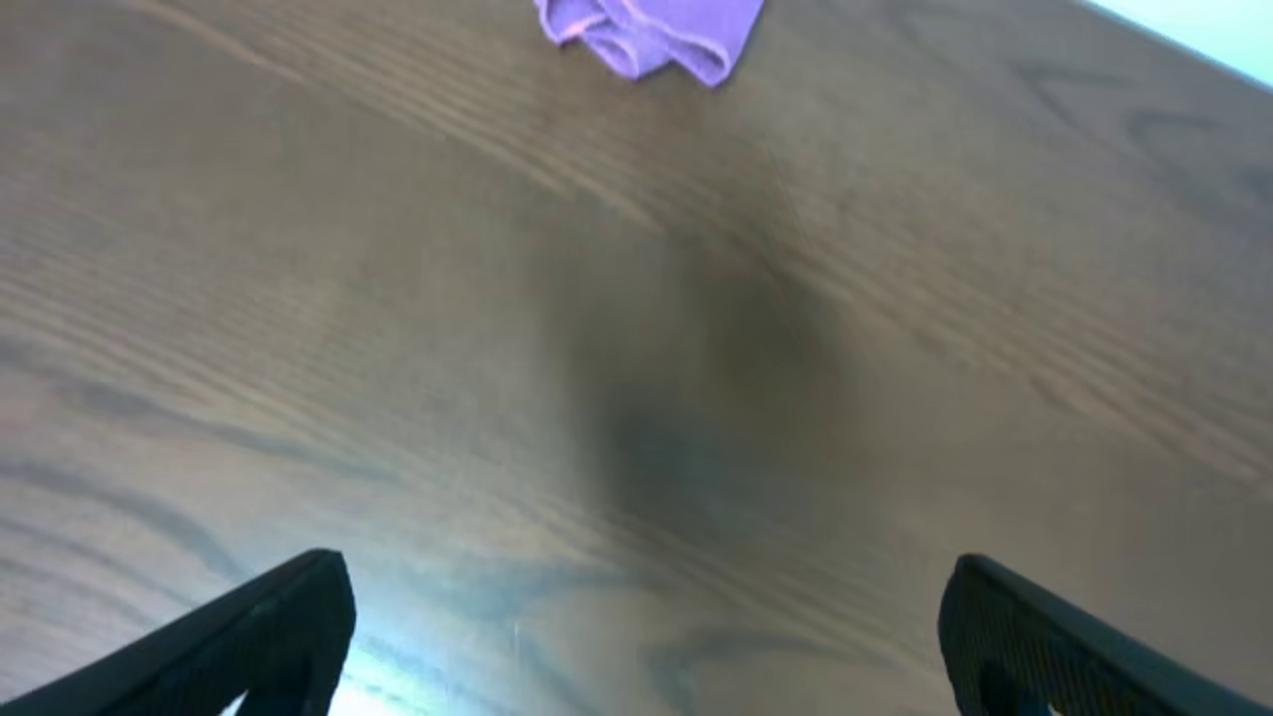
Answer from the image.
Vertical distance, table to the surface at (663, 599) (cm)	0.0
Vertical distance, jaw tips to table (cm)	22.9
